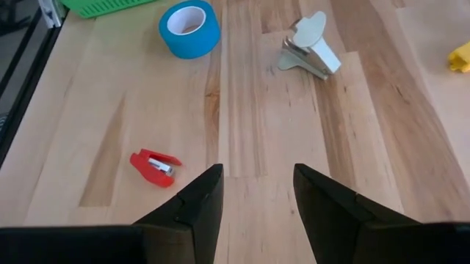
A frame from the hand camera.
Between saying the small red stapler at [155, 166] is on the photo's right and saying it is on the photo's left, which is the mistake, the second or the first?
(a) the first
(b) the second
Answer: (a)
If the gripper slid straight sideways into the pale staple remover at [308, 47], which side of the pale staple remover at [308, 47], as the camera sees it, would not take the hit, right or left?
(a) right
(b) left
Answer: (a)
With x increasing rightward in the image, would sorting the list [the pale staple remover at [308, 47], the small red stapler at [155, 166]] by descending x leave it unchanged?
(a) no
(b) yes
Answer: (b)
